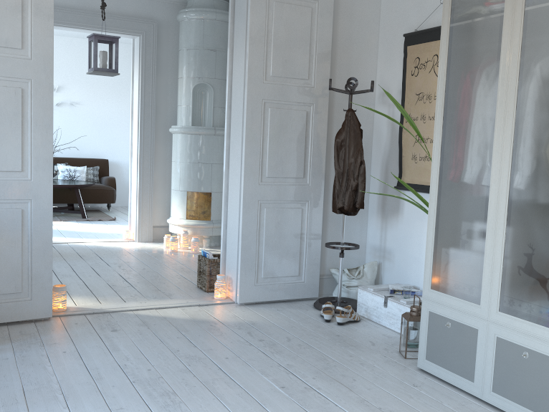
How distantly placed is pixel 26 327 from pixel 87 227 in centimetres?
465

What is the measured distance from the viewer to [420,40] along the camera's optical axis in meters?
4.47

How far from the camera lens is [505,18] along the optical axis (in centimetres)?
284

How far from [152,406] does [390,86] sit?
10.1 feet

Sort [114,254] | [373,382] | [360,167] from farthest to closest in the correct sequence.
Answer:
1. [114,254]
2. [360,167]
3. [373,382]

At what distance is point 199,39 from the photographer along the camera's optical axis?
694cm

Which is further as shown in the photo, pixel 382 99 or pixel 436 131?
pixel 382 99

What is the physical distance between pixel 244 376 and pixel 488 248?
135cm

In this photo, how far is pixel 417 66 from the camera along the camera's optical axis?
14.8 feet

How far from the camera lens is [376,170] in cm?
501

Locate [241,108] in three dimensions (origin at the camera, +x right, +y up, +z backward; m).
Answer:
(-0.24, 0.70, -4.57)

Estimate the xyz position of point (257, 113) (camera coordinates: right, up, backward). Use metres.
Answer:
(-0.12, 0.65, -4.51)

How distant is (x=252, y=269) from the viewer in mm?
4612

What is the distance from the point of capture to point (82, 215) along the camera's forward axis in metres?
9.31

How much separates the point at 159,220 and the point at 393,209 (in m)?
3.50

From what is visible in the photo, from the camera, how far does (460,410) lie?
2.86 meters

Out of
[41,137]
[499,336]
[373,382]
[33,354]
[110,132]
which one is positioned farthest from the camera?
[110,132]

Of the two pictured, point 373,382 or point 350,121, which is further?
point 350,121

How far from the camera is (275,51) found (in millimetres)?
4518

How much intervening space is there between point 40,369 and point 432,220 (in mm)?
2123

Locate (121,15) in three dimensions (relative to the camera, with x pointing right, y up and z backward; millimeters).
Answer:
(-1678, 2091, -7071)

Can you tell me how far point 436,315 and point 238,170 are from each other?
1.94m

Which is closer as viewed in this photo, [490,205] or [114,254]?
[490,205]
